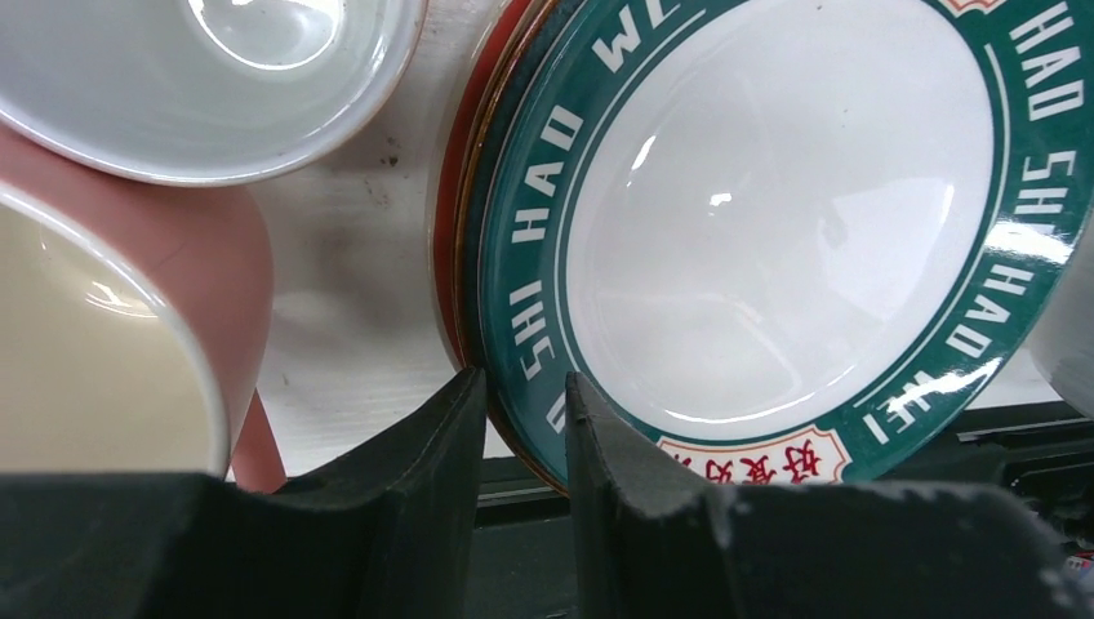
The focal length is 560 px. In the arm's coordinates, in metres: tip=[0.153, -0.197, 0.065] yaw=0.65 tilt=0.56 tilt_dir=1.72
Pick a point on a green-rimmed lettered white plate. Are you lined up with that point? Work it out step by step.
Green-rimmed lettered white plate: pixel (774, 219)
Spot straight below the gripper: (519, 370)
Error right in the picture ~ 0.090 m
Error up in the picture ~ 0.032 m
Picture right, in the arm's axes = (cos(yaw), sin(yaw)) = (cos(0.65), sin(0.65)) = (0.796, 0.605)
Picture up, in the arm's axes = (-sin(yaw), cos(yaw)) = (-0.605, 0.796)
Move = error right * picture right + error up * picture up = 0.090 * (0.796, 0.605) + 0.032 * (-0.605, 0.796) = (0.052, 0.080) m
Target = tip + move = (0.153, -0.197) + (0.052, 0.080) = (0.205, -0.117) m
Length of the move = sqrt(0.052**2 + 0.080**2) = 0.095 m
Lined up (within 0.02 m)? 0.095 >= 0.02, so no
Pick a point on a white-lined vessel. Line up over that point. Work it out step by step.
White-lined vessel: pixel (232, 65)
Spot straight below the gripper: (519, 370)
Error right in the picture ~ -0.067 m
Error up in the picture ~ 0.079 m
Picture right, in the arm's axes = (cos(yaw), sin(yaw)) = (cos(0.65), sin(0.65)) = (0.796, 0.605)
Picture up, in the arm's axes = (-sin(yaw), cos(yaw)) = (-0.605, 0.796)
Move = error right * picture right + error up * picture up = -0.067 * (0.796, 0.605) + 0.079 * (-0.605, 0.796) = (-0.101, 0.022) m
Target = tip + move = (0.153, -0.197) + (-0.101, 0.022) = (0.052, -0.175) m
Length of the move = sqrt((-0.101)**2 + 0.022**2) = 0.103 m
Lined up to begin with (within 0.02 m)? 0.103 >= 0.02, so no
